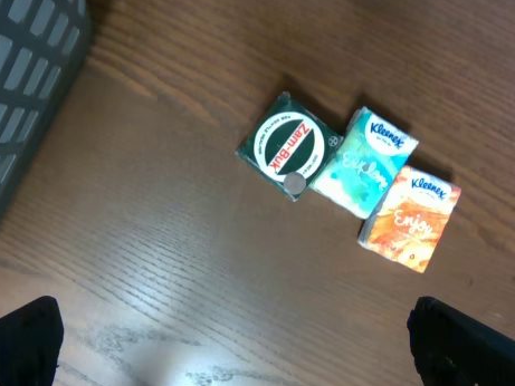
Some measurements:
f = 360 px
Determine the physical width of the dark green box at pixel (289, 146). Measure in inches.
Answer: The dark green box at pixel (289, 146): about 2.4 in.
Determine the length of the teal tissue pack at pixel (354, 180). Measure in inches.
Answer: 2.9 in.
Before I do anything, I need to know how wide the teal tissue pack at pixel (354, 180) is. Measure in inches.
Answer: About 1.9 in.
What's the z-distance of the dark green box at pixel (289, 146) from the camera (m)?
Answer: Around 0.285 m.
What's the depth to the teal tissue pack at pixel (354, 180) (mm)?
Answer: Depth: 280 mm.
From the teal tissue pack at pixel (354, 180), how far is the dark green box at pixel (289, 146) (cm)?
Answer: Somewhere around 5.6 cm.
